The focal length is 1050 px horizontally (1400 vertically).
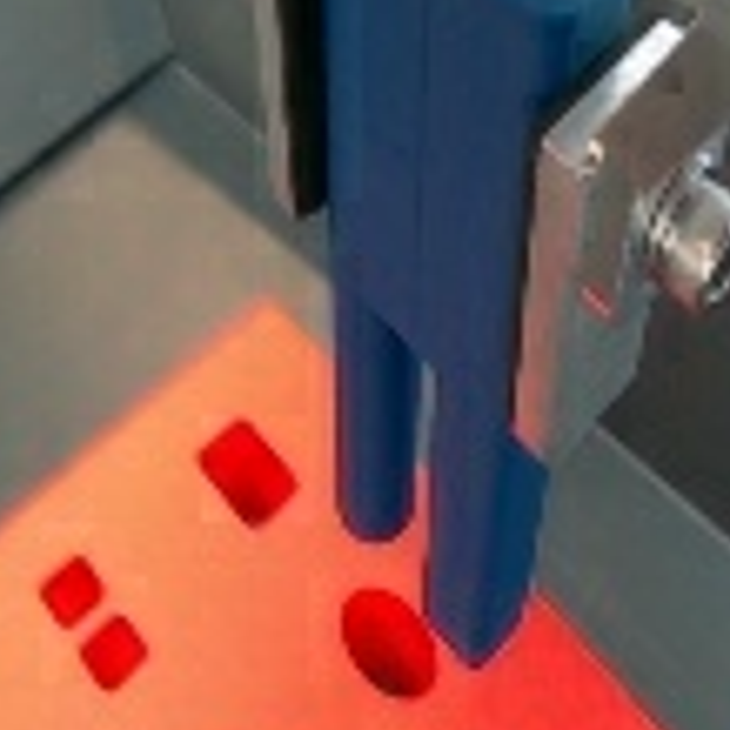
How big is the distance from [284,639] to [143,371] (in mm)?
157

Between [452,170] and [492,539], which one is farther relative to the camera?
[492,539]

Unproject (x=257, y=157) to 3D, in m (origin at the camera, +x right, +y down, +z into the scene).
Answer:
(-0.055, -0.079, 0.546)

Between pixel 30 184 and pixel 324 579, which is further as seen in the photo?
pixel 30 184

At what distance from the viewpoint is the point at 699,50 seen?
0.109 meters

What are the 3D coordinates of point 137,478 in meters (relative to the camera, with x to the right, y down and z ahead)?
(-0.084, 0.032, 0.387)

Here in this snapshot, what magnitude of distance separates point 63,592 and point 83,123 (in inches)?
9.66

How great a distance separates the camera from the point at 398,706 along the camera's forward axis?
343 mm

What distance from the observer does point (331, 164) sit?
0.150 meters

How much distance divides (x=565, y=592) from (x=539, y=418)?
0.301 metres

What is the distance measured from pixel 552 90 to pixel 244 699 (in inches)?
10.23

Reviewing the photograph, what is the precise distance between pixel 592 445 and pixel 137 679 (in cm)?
21.5

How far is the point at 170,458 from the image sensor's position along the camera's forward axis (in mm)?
392

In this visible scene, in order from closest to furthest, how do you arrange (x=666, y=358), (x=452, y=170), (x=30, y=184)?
(x=452, y=170)
(x=666, y=358)
(x=30, y=184)

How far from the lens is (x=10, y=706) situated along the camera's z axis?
343mm

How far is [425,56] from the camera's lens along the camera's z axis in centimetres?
12.6

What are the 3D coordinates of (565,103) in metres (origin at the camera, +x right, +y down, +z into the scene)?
(0.022, -0.021, 0.115)

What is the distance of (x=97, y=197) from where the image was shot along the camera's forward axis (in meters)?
0.531

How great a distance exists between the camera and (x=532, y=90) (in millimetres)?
114

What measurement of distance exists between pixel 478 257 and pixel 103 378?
368 millimetres

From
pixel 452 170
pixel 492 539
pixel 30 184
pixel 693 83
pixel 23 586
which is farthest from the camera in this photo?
pixel 30 184

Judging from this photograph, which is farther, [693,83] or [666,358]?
[666,358]

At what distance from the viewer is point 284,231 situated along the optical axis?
52.1 cm
